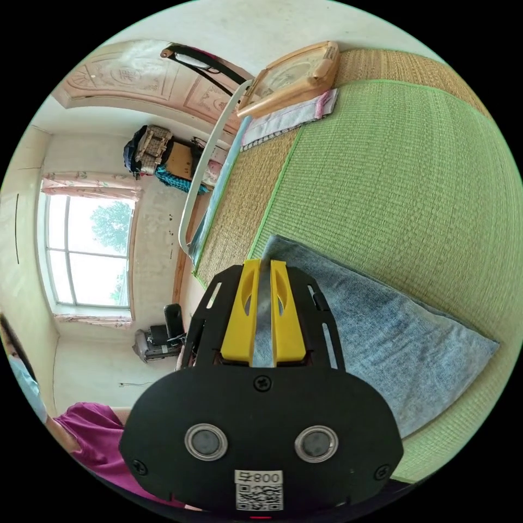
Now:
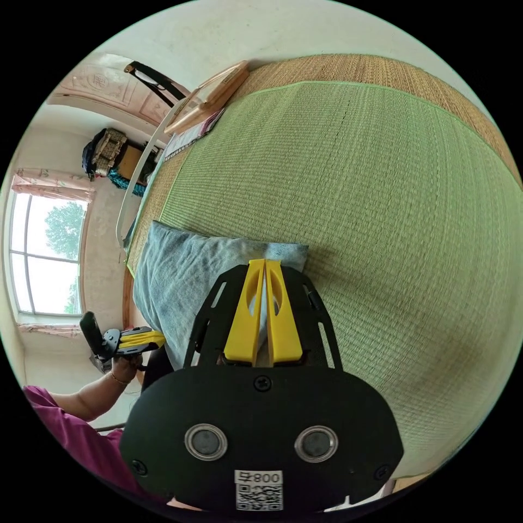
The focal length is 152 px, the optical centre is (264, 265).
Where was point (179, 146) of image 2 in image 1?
[271, 131]
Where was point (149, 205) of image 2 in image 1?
[229, 206]
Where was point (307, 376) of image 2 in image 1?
on the gripper
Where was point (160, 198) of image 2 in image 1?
[251, 197]
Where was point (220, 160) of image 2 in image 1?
[379, 163]
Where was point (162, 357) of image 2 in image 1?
hidden
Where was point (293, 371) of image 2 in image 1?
on the gripper
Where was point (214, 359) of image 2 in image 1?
on the gripper
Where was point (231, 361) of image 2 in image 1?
on the gripper
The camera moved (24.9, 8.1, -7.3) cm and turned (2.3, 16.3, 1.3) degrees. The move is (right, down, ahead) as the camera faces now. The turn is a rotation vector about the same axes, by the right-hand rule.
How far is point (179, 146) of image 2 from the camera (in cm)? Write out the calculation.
Same point in image 1: (271, 131)
Lens distortion: too large to triangulate
Estimated depth ≈ 44.6 cm
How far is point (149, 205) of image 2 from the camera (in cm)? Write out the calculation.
Same point in image 1: (229, 206)
Lens distortion: too large to triangulate
Estimated depth ≈ 55.2 cm
